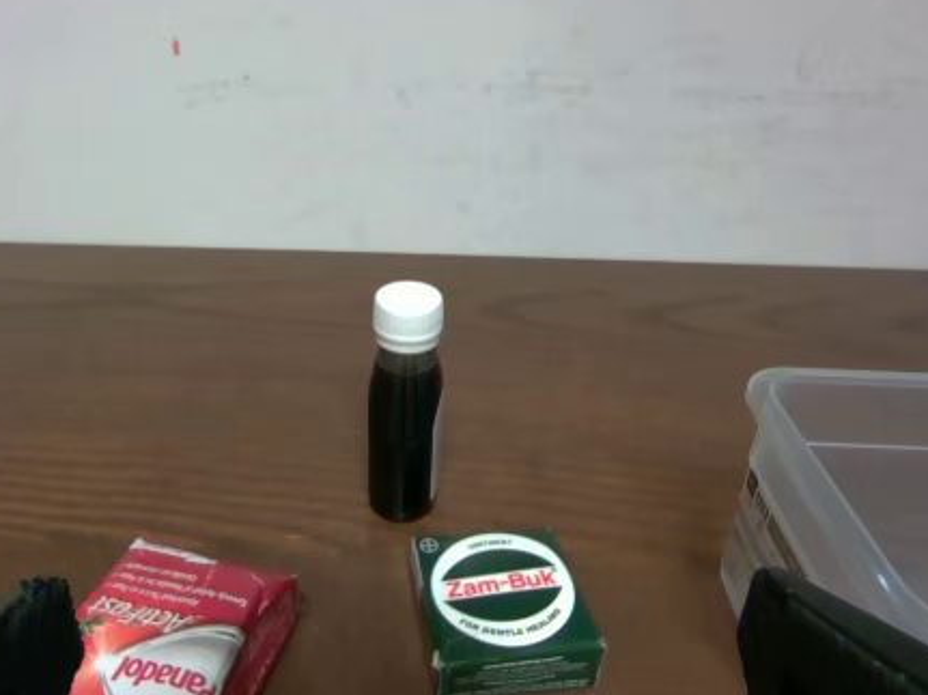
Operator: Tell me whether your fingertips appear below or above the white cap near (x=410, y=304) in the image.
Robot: Below
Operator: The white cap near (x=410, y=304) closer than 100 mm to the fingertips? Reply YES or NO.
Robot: NO
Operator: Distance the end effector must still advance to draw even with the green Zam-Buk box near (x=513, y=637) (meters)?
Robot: 0.116 m
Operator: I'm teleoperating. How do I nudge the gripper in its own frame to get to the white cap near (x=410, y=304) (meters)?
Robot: 0.008 m to the right, 0.035 m down, 0.201 m forward
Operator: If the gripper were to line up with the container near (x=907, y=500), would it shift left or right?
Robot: Right
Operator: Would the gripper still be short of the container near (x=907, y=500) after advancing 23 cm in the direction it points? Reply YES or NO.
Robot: NO
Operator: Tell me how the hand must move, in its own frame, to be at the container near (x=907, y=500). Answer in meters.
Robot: 0.223 m to the right, 0.114 m down, 0.172 m forward
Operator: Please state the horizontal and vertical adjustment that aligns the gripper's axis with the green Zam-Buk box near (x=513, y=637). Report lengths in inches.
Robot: 1.8 in to the right, 5.3 in down
